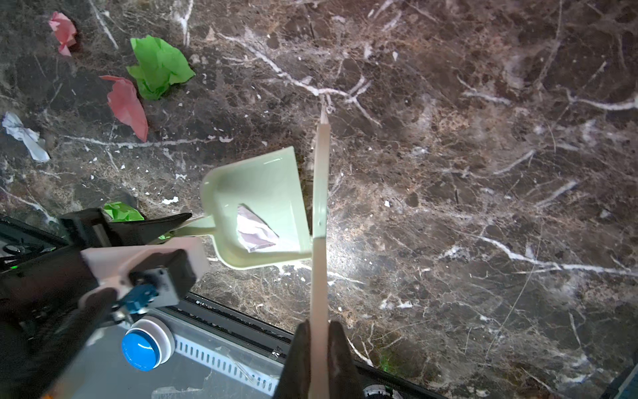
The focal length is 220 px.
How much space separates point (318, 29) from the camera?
260mm

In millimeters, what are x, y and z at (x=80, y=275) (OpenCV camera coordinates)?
(-194, 52, 184)

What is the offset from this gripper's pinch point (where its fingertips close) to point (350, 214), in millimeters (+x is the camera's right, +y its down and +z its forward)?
(46, -41, 203)

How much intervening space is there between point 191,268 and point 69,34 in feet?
1.309

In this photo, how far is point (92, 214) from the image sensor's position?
19.0cm

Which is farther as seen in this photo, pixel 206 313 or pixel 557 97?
pixel 206 313

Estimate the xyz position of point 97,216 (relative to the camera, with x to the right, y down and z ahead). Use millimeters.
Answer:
(-188, 7, 192)

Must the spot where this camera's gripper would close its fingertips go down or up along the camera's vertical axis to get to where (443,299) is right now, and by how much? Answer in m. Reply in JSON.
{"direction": "down", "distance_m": 0.063}

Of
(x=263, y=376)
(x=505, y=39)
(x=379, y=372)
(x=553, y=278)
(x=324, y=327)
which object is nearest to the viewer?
(x=324, y=327)

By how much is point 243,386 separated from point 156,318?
194 mm

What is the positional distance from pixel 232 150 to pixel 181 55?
12.6 cm

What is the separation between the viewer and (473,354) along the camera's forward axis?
30.0 cm

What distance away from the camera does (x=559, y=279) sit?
261 millimetres

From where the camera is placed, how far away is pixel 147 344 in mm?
377

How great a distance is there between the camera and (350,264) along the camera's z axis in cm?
31.1

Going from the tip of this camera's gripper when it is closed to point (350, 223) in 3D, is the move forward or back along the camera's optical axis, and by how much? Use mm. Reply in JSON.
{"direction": "forward", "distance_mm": 205}

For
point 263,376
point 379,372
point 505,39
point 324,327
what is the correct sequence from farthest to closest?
point 263,376 → point 379,372 → point 505,39 → point 324,327

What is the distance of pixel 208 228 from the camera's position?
272 mm

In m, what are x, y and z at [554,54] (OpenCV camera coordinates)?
(0.235, -0.142, 0.222)

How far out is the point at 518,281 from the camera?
10.65 inches

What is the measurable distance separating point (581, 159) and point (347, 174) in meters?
0.244

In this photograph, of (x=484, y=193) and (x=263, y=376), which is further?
(x=263, y=376)

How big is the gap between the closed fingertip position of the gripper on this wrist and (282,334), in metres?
0.303

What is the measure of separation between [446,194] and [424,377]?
0.822 ft

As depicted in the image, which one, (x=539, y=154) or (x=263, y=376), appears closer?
(x=539, y=154)

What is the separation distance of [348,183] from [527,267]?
0.232m

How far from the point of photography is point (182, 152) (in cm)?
33.0
